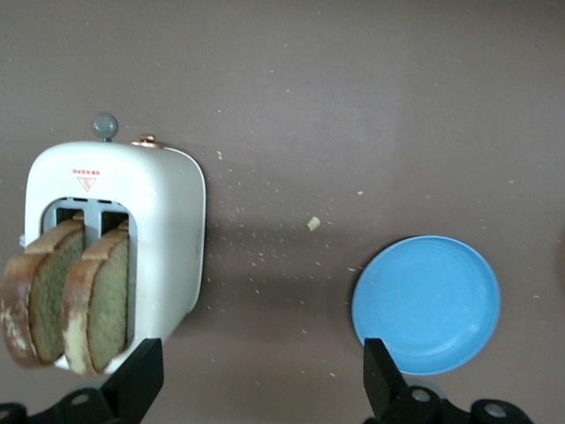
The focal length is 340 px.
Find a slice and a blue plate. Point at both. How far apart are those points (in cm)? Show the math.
Slice: pixel (94, 295), depth ~ 25.3 cm
Blue plate: pixel (426, 296), depth ~ 47.5 cm
Gap across the image ~ 34.3 cm
Depth gap = 47.5 - 25.3 = 22.2 cm
Straight-line distance = sqrt(gap across the image**2 + depth gap**2) = sqrt(34.3**2 + 22.2**2) = 40.9 cm
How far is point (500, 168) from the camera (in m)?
0.456
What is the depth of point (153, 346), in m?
0.140
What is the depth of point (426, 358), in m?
0.483
